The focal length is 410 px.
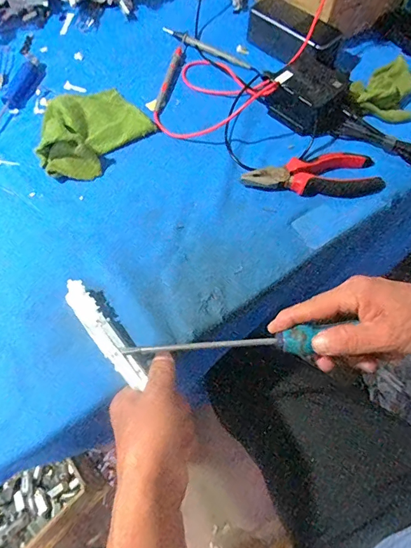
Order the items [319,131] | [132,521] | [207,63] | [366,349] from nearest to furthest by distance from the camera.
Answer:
1. [132,521]
2. [366,349]
3. [319,131]
4. [207,63]

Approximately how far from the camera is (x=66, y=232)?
0.440 metres

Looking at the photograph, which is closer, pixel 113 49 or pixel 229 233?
pixel 229 233

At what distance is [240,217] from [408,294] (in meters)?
0.202

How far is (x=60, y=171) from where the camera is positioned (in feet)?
1.539

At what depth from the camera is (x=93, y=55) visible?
58.1cm

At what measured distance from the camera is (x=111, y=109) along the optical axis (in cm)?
52.5

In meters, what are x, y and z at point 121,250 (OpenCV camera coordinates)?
(-0.090, -0.025, 0.436)

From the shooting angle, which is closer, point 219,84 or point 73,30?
point 219,84

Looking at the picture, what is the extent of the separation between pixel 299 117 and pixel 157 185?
0.201m

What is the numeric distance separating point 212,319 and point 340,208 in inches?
7.98

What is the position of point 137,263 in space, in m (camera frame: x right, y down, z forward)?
(-0.072, -0.011, 0.429)

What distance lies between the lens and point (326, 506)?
519 millimetres

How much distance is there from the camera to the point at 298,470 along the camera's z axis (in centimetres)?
54.5

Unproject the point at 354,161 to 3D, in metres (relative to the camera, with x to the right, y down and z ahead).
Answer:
(0.175, -0.132, 0.481)

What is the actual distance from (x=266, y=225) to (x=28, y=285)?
26.1 cm

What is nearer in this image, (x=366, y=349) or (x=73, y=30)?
(x=366, y=349)

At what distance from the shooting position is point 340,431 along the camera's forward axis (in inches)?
22.28

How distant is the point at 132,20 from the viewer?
0.625 meters

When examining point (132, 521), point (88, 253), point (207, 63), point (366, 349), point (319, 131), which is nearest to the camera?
point (132, 521)

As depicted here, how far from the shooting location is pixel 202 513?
34.26 inches

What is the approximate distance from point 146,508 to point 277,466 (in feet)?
1.083

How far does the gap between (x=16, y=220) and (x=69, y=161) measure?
0.091 m
